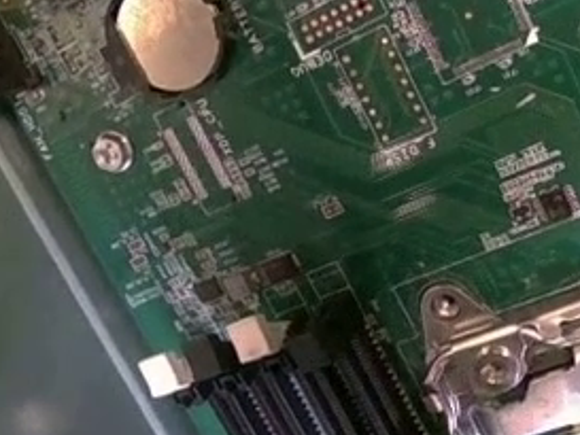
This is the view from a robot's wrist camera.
### Let me check the distance from the point at (90, 421) to the point at (122, 185). (Unit: inches) No need to be exact. Digits only.
2

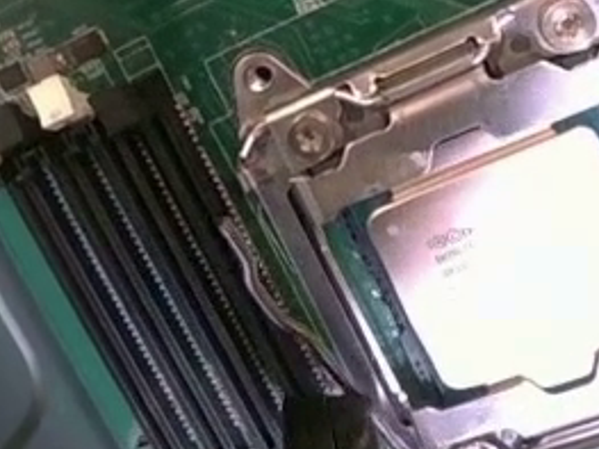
### Let me check the distance from the point at (495, 384) to the point at (42, 126). (Unit: inches) No need to be exact. Digits only.
4

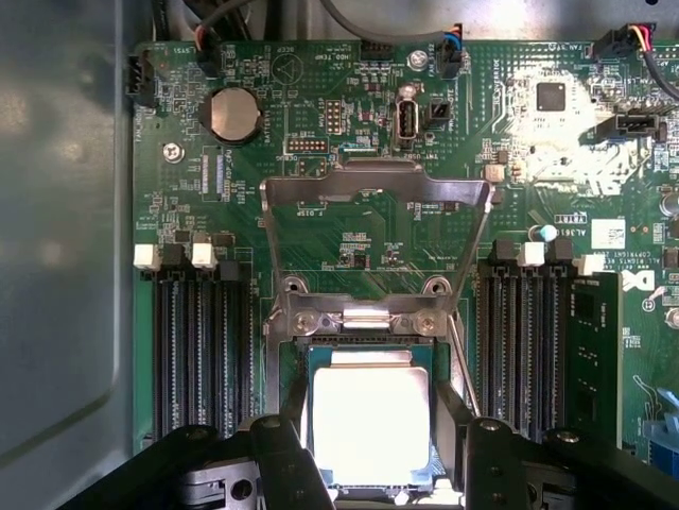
### Let me check the distance from the point at (340, 296) to the point at (329, 70). (Unit: inches) No need to be exact. Digits only.
3

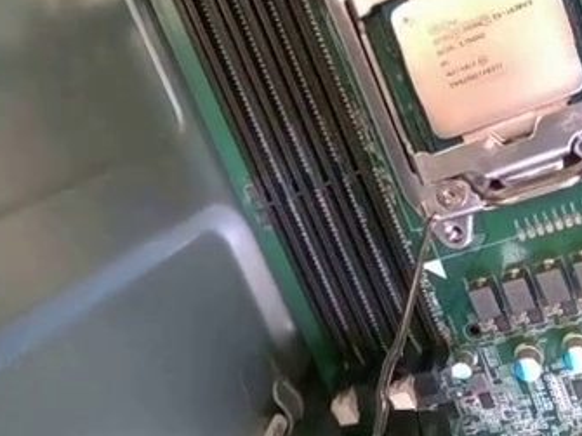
### Let me check the distance from the point at (523, 299) to the point at (113, 426). (Unit: inches) No need to be exact. Digits only.
5

